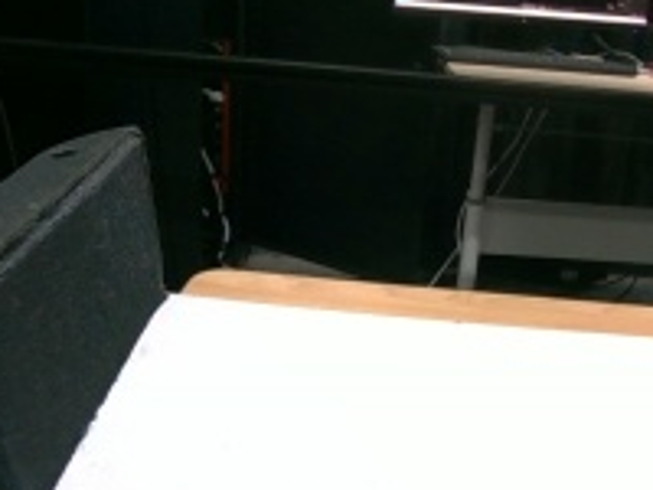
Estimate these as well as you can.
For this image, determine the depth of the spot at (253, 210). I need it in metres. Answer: 2.27
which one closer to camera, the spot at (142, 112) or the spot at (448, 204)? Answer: spot at (142, 112)
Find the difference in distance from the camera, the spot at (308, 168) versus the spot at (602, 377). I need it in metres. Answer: 1.76
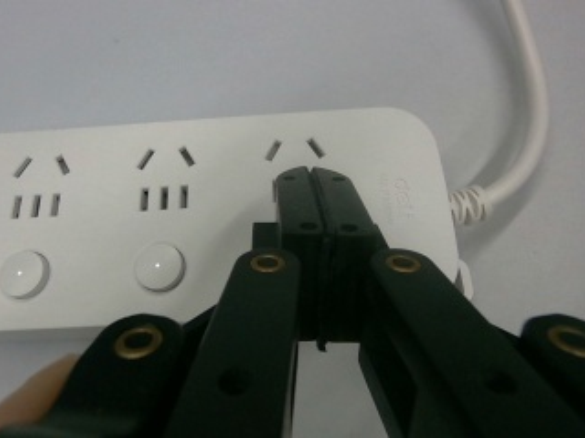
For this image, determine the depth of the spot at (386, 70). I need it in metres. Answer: 0.18
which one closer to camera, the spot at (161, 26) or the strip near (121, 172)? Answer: strip near (121, 172)
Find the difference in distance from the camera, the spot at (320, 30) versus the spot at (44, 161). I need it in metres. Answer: 0.05
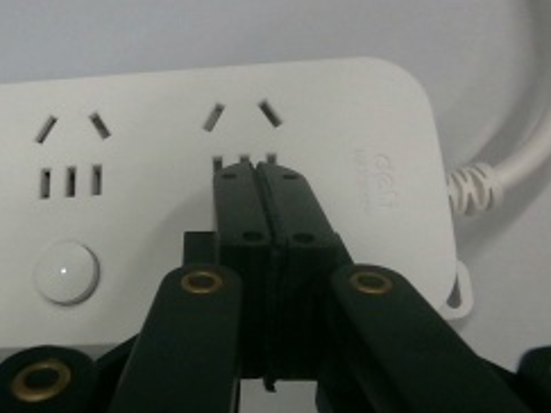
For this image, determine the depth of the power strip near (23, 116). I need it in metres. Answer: 0.12
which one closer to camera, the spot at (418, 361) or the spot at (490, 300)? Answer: spot at (418, 361)
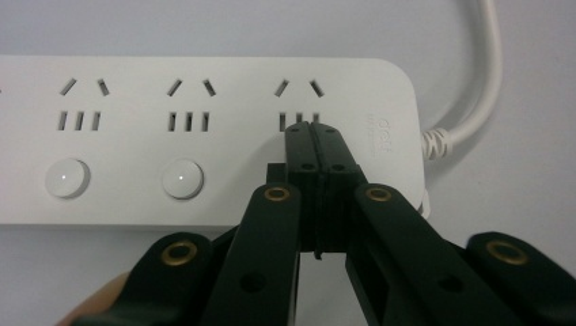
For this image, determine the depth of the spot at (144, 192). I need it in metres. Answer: 0.11
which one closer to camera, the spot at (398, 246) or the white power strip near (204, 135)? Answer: spot at (398, 246)
